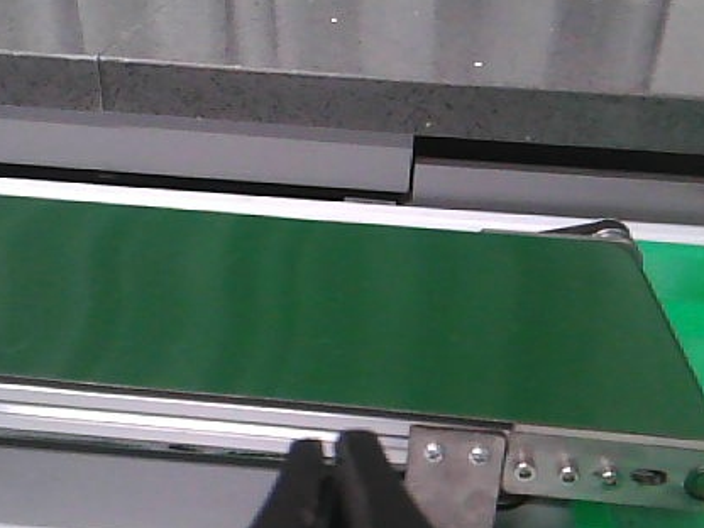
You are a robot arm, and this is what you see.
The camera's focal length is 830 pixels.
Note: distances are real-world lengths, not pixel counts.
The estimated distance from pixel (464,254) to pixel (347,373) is 113 millimeters.
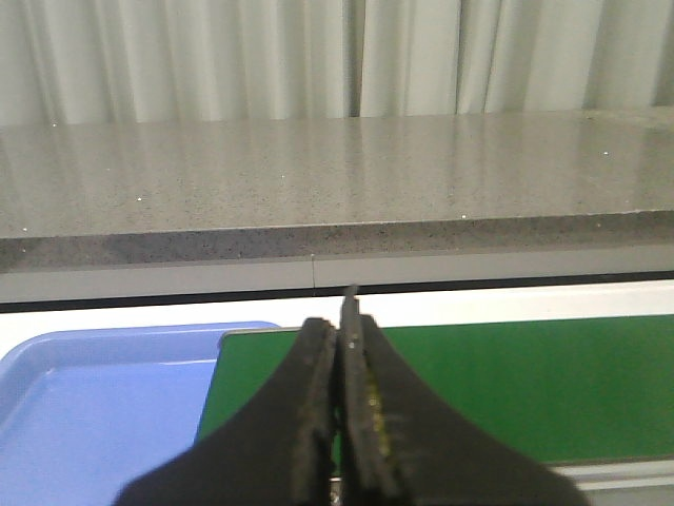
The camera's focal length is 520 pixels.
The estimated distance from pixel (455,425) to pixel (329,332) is 42 millimeters.
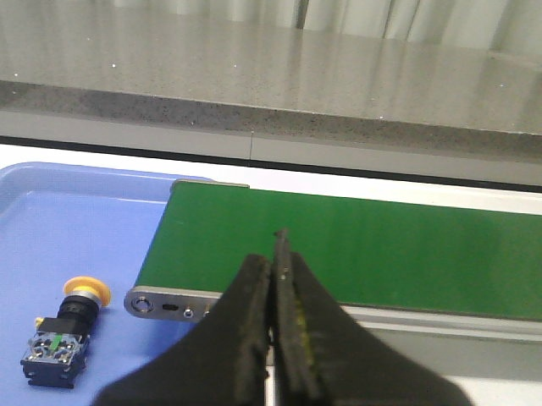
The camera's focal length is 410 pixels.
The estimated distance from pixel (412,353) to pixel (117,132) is 470 millimeters.
